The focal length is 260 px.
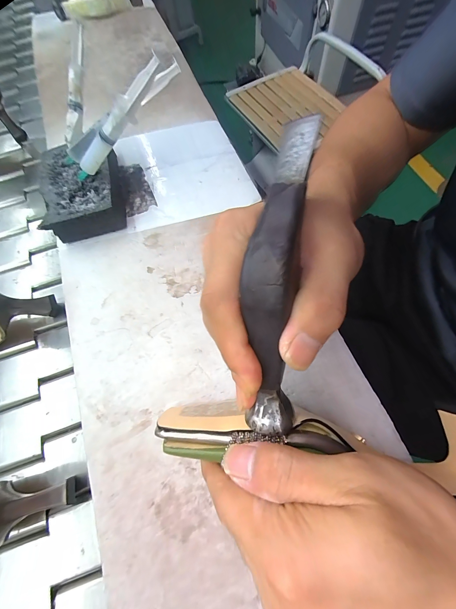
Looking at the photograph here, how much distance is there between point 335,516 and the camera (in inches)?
3.84

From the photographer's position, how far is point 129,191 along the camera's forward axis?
0.331 metres

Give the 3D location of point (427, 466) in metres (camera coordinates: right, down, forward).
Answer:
(0.142, 0.115, 0.177)

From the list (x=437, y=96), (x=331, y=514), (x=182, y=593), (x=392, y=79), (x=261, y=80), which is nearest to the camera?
(x=331, y=514)

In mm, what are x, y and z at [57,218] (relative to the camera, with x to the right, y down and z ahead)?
(-182, -92, 279)

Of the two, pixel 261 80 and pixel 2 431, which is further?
pixel 261 80

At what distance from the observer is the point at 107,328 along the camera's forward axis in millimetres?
259

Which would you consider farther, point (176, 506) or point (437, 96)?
point (437, 96)

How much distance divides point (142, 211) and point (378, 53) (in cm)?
145.7

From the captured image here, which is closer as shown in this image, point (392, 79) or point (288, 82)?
point (392, 79)

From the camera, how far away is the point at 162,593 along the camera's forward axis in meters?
0.175

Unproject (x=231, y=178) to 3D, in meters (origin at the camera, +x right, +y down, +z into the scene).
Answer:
(0.004, -0.161, 0.334)

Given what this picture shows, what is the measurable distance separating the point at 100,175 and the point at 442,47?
0.343 m

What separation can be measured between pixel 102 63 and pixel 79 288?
0.433 meters

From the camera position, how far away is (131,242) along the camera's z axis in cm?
30.0

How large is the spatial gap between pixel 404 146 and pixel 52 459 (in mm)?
502

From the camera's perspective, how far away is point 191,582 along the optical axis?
177 mm

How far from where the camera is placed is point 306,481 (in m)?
0.107

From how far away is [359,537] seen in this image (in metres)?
0.090

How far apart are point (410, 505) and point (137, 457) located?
192 millimetres

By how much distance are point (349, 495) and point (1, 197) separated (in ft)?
1.981

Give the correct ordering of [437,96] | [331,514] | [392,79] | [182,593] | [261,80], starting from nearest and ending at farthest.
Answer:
[331,514] → [182,593] → [437,96] → [392,79] → [261,80]

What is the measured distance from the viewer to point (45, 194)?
29.5 cm
